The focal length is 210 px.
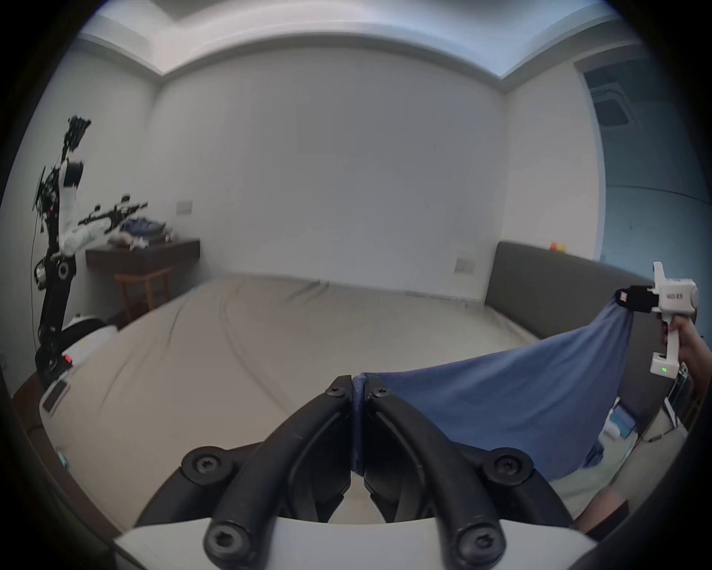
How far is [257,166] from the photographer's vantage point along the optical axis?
1.174 meters

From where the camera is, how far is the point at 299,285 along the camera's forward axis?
4.245 ft

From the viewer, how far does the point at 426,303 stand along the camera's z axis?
1.292m

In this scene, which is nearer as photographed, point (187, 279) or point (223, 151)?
point (223, 151)

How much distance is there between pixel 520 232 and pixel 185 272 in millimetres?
2546

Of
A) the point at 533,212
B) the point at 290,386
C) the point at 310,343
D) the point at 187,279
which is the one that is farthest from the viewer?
the point at 187,279

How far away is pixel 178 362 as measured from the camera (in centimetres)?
46.0

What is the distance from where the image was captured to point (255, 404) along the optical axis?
1.371ft

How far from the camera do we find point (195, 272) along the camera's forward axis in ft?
4.435

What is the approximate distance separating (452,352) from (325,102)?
5.400ft

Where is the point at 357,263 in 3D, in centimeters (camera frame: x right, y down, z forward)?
(0.8, -15.0, 139.8)

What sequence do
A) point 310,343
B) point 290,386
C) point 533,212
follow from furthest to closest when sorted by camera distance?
point 533,212
point 310,343
point 290,386

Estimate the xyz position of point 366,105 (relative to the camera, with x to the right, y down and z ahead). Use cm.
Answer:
(7.1, -122.0, 108.9)

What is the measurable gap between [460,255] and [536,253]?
0.555 metres

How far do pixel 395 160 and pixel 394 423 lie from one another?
4.797 ft

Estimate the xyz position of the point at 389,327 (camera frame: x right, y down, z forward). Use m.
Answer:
(0.147, 0.186, 0.918)

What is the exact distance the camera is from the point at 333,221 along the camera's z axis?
1316 millimetres

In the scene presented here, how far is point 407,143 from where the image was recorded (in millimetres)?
1183

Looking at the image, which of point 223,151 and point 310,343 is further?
point 223,151

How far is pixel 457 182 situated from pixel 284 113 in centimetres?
129.3

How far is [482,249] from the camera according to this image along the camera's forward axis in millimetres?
1402

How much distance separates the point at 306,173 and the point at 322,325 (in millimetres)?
975

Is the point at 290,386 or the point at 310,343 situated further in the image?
the point at 310,343
